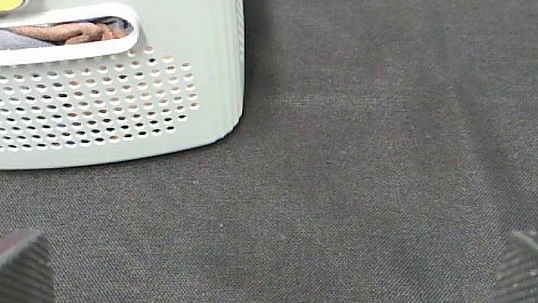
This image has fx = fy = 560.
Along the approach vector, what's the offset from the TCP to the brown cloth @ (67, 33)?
355 mm more.
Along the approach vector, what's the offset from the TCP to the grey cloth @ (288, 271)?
221 mm more.
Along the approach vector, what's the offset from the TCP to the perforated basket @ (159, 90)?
269 mm more.
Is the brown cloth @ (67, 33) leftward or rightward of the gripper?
Left, judging by the image.
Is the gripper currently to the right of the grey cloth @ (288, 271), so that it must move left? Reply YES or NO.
NO.
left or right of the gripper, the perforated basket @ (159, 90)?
I'd say left.
